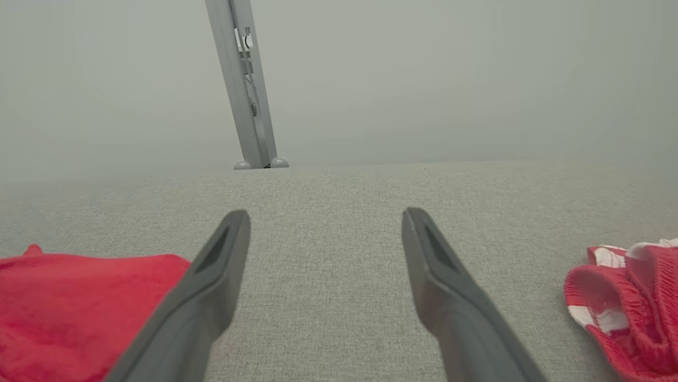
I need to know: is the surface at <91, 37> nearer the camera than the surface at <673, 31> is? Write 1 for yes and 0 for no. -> 0
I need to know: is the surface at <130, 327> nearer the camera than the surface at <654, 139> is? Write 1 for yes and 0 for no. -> 1
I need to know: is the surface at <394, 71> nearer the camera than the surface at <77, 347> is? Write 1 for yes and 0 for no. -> 0
